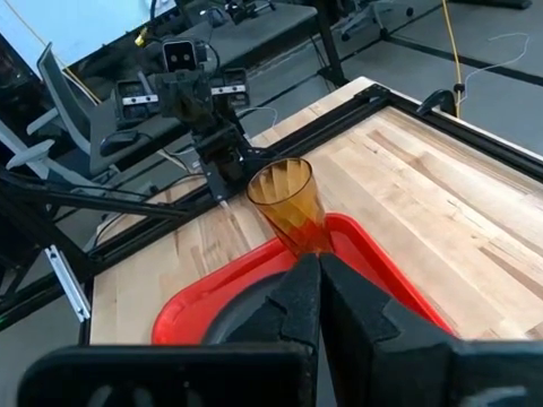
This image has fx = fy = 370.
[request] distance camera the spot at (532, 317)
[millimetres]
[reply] about 388 mm
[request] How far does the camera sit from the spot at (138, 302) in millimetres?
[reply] about 675 mm
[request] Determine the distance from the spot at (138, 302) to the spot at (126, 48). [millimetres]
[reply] about 3242 mm
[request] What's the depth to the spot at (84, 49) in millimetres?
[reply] about 3139 mm
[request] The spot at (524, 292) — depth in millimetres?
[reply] about 410 mm
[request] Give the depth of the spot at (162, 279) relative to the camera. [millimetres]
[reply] about 696 mm
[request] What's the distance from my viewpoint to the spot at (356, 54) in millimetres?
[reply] about 3414 mm
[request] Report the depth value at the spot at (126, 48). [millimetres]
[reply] about 3302 mm
